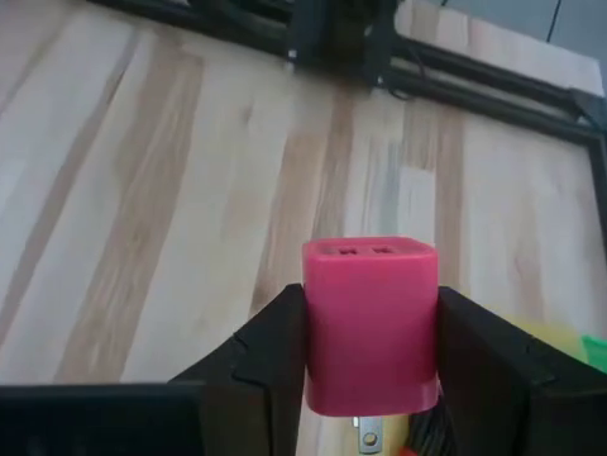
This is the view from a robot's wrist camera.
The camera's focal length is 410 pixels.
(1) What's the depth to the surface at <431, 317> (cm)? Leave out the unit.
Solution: 9.4
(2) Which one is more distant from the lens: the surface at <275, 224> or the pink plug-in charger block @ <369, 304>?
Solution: surface at <275, 224>
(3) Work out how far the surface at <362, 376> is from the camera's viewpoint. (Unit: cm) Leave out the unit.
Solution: 9.4
